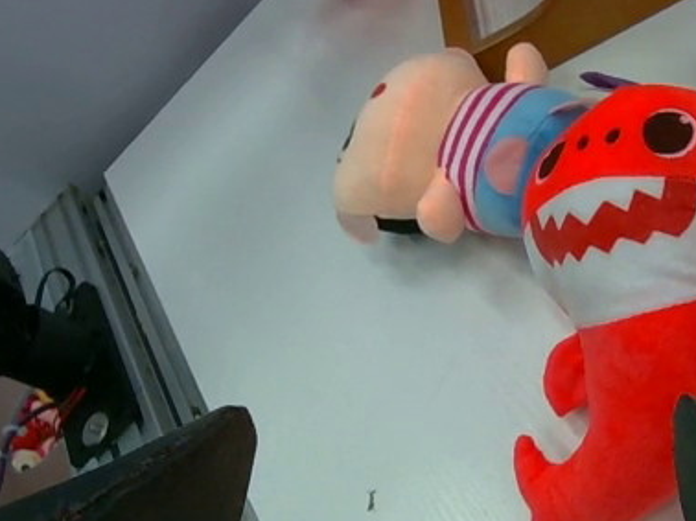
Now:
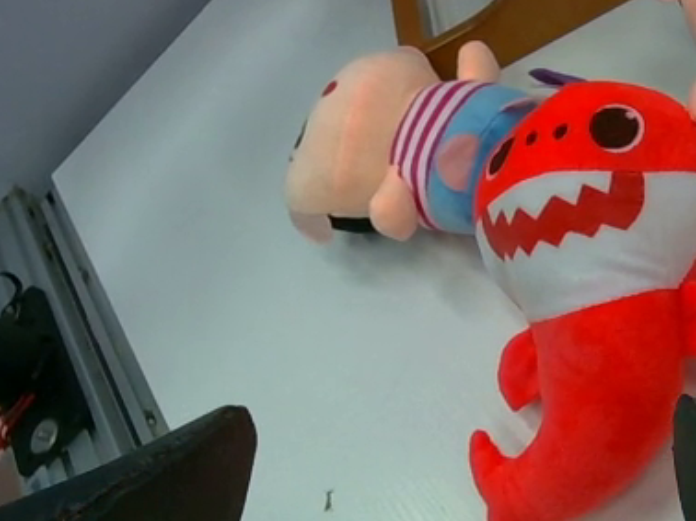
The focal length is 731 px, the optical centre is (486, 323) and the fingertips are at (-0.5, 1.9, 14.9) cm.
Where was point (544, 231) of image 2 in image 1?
[594, 236]
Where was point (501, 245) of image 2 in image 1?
[550, 250]
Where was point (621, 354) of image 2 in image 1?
[671, 363]
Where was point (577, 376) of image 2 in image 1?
[626, 384]
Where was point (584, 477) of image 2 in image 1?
[631, 486]
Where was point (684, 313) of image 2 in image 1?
out of view
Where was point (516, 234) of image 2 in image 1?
[566, 240]
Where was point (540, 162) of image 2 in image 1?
[591, 167]
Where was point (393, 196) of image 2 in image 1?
[440, 198]
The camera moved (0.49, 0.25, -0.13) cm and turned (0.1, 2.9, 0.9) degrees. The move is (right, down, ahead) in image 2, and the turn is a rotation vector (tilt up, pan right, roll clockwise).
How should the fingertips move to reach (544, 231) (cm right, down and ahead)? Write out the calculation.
In image 1: (594, 236)
Lens distortion: small, but the parallax is too slight for a reliable depth
Depth by eye: about 30.0 cm
Right of the camera = (x - centre x) * depth / focal length = (544 - 486) * 30.0 / 731 = 2.4 cm
Down from the camera = (y - centre y) * depth / focal length = (231 - 323) * 30.0 / 731 = -3.8 cm
Offset = (right, down, depth) - fingertips = (2.4, -3.8, 30.0) - (-0.5, 1.9, 14.9) = (2.9, -5.7, 15.1) cm
Between the fingers? no
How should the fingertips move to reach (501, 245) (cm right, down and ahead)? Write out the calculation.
In image 1: (550, 250)
Lens distortion: small
Corrected for the turn = (550, 250) rotated by (-0.1, -2.9, -0.9) degrees = (512, 251)
Shift in x = 512 - 501 = 11 px
Pixels from centre = 512 - 486 = 26 px
Depth = (focal length * move right - pixels from centre * move ahead) / shift = (731 * 0.49 - 26 * (-0.13)) / 11 = (358.19 - (-3.38)) / 11 = 361.57 / 11 = 32.9 cm
Right of the camera = (x - centre x) * depth / focal length = (501 - 486) * 32.9 / 731 = 0.7 cm
Down from the camera = (y - centre y) * depth / focal length = (245 - 323) * 32.9 / 731 = -3.5 cm
Offset = (right, down, depth) - fingertips = (0.7, -3.5, 32.9) - (-0.5, 1.9, 14.9) = (1.2, -5.4, 18.0) cm
Between the fingers? no
